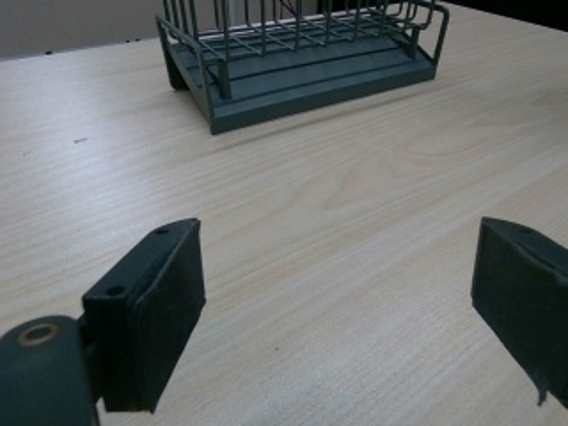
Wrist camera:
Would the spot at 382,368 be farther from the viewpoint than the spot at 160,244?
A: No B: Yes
B: Yes
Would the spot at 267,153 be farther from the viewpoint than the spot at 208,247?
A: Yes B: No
A: Yes
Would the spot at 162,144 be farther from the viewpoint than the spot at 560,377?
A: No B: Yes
B: Yes
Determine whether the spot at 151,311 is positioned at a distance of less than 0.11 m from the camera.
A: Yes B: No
A: Yes
